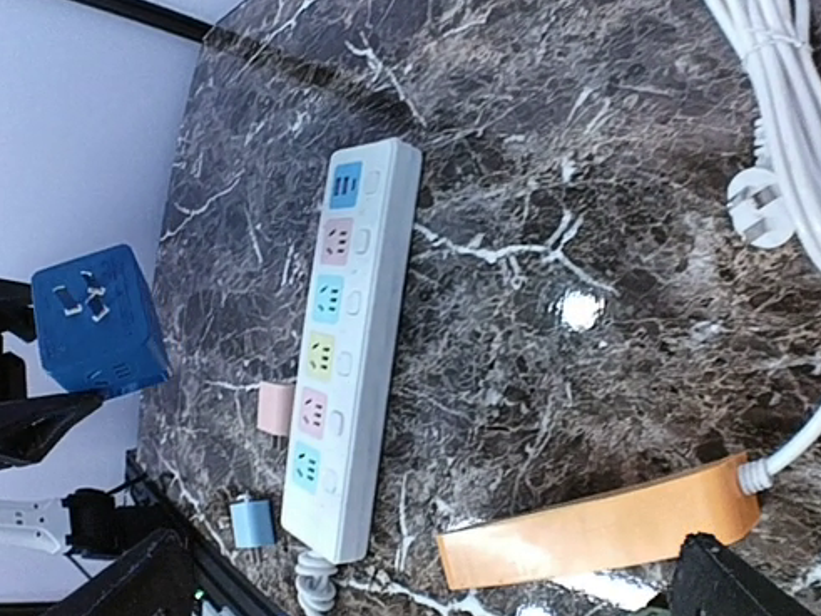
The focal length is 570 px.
<question>Is 'go left' good advice for getting the gripper to the plug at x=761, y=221, judging by the camera view?</question>
<answer>No</answer>
<question>If the white power strip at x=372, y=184 tows the plug behind it, which way is the pair heading in the image, right or left?</question>
<answer>Left</answer>
<question>Would a stick that only spans the distance from the camera to the white power strip be long enough to touch the plug from the camera?</question>
<answer>Yes</answer>
<question>To approach the white power strip from its side facing toward the gripper, should you come in from the right or left, in the camera's view?</question>
<answer>Right</answer>
<question>Using a camera frame where z increases straight out from the lens, is the z value of the white power strip larger than that of the plug?</question>
<answer>Yes</answer>
